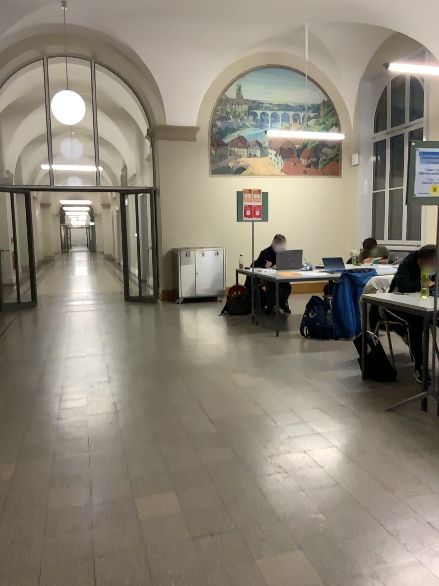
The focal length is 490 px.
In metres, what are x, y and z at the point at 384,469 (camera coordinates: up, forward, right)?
(-0.96, 2.57, 0.87)

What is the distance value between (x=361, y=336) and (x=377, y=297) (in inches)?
18.8

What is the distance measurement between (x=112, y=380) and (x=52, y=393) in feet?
1.67

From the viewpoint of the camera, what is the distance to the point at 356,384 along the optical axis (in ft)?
12.9

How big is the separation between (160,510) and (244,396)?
1.60 m

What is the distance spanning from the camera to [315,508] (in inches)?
87.4

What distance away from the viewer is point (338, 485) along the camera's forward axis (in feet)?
7.91

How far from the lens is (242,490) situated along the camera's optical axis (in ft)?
7.82

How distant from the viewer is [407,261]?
4188 mm

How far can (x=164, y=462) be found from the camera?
268cm

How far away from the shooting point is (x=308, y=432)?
305 cm

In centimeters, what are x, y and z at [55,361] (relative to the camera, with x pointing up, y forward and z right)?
(-74, 479, -161)

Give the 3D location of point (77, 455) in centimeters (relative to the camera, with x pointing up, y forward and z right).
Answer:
(-96, 279, -81)

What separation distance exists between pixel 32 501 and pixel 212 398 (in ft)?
5.31

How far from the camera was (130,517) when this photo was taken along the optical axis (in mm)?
2176

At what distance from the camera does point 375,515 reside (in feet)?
7.07

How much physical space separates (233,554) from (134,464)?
0.90m
